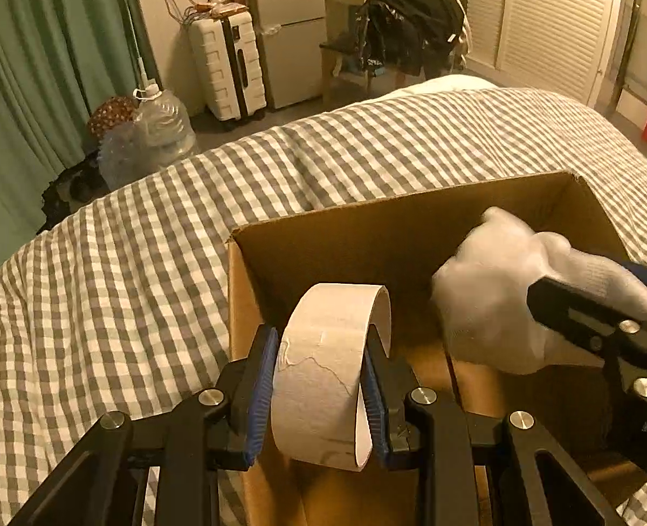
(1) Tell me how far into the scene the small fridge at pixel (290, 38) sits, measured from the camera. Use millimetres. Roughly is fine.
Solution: Around 1380 mm.
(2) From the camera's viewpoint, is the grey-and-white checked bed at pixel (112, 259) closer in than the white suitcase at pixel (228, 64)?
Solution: yep
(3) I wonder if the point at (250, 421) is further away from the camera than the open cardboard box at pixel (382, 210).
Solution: nope
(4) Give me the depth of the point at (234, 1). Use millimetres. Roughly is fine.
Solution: It's about 1226 mm away.
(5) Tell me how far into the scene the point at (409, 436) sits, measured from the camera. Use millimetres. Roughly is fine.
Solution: Roughly 68 mm from the viewpoint.
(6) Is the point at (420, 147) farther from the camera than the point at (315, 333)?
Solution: yep
